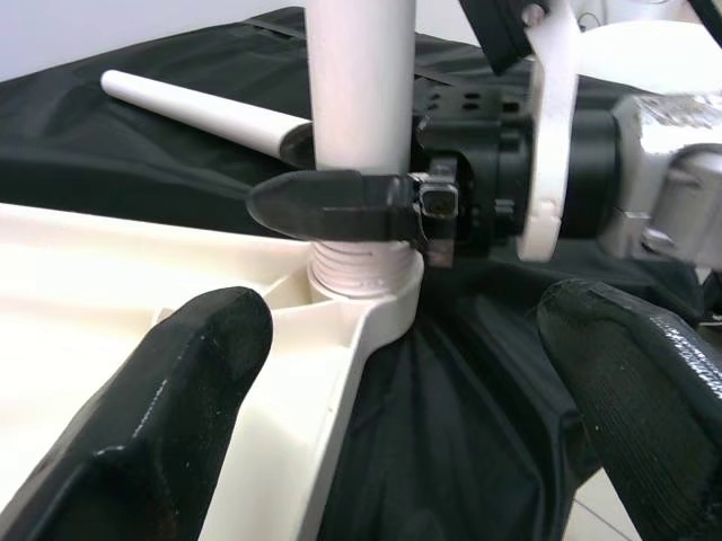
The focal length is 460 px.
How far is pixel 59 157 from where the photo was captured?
0.826ft

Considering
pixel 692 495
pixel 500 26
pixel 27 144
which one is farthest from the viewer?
pixel 27 144

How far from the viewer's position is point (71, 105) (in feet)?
1.008

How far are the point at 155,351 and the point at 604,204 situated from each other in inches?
5.37

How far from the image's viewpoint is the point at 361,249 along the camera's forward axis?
160 millimetres

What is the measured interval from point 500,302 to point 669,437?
12.7 cm

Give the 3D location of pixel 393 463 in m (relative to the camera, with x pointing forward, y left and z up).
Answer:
(0.146, -0.009, -0.063)

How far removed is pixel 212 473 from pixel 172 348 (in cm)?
2.2

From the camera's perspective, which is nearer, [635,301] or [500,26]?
[635,301]

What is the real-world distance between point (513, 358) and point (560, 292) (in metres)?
0.081

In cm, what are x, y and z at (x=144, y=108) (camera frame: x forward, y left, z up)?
(31.2, 15.5, 11.4)

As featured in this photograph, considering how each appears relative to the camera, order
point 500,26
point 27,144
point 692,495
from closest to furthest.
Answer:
1. point 692,495
2. point 500,26
3. point 27,144

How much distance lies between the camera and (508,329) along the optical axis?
0.177m

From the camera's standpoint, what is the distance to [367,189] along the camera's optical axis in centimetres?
14.6

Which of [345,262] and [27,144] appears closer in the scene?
[345,262]

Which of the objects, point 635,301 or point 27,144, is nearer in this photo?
point 635,301

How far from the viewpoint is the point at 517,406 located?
0.156 metres

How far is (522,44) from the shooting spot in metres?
0.132

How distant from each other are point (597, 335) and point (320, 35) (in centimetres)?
12.0

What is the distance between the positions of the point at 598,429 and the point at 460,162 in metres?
0.094

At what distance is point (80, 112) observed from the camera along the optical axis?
0.983ft

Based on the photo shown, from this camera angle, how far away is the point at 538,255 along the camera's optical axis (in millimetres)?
153

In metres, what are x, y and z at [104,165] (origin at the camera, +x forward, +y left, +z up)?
(0.247, 0.146, 0.059)
